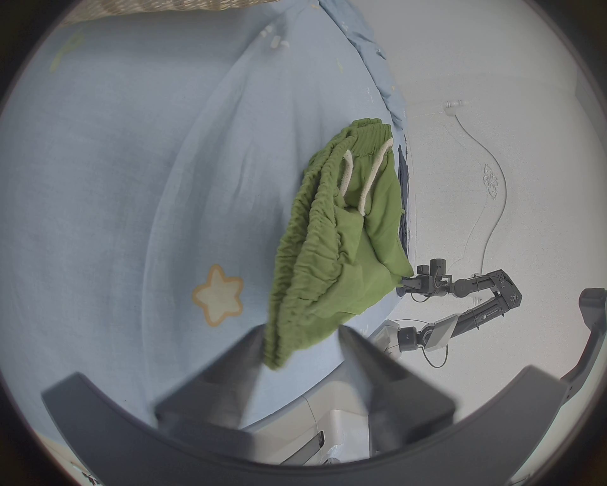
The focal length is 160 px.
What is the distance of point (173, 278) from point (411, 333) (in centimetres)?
63.4

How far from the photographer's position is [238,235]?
10.4 cm

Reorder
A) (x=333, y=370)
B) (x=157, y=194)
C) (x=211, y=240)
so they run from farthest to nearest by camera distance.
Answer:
(x=333, y=370) > (x=211, y=240) > (x=157, y=194)

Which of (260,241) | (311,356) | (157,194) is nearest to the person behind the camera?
(157,194)

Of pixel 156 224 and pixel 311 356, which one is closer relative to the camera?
pixel 156 224

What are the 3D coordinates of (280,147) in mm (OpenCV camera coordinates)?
(-20, -83, 129)

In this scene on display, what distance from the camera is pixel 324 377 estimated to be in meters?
0.19

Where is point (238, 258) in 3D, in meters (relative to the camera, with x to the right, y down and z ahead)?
(-0.043, 0.010, 0.103)

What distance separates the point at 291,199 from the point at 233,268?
0.249 ft

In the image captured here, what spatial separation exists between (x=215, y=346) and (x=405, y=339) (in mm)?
588

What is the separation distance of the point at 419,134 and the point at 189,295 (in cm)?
148.7

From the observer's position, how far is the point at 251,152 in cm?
10.8

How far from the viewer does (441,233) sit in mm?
788

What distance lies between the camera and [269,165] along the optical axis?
12.1 cm

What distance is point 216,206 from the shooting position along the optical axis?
0.299ft

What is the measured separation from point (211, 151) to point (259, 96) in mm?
73

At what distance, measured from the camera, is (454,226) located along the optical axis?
74.0cm

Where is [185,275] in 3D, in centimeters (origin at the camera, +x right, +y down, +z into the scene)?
(-6.5, 1.8, 7.8)

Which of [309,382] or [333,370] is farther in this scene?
[333,370]

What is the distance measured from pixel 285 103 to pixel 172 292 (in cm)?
17.9

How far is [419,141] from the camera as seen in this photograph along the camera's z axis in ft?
2.98

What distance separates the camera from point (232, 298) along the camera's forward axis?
0.326ft

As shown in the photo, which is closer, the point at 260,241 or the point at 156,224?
the point at 156,224
